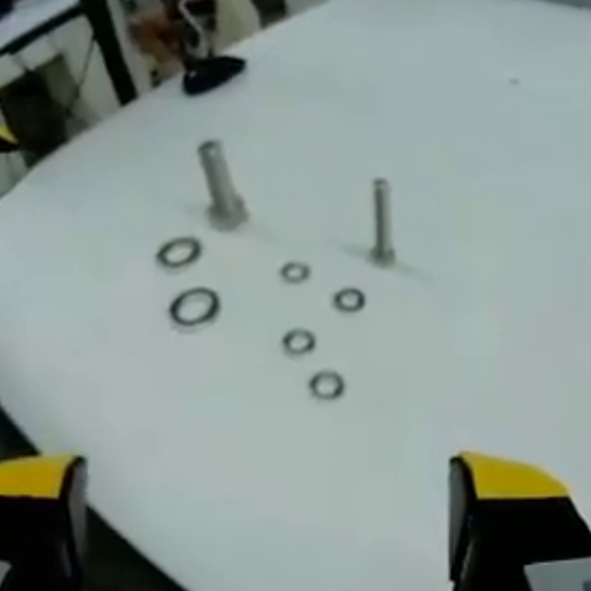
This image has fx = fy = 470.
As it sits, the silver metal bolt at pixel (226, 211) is 0.06 meters tall.
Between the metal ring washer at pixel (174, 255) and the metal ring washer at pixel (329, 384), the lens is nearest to the metal ring washer at pixel (329, 384).
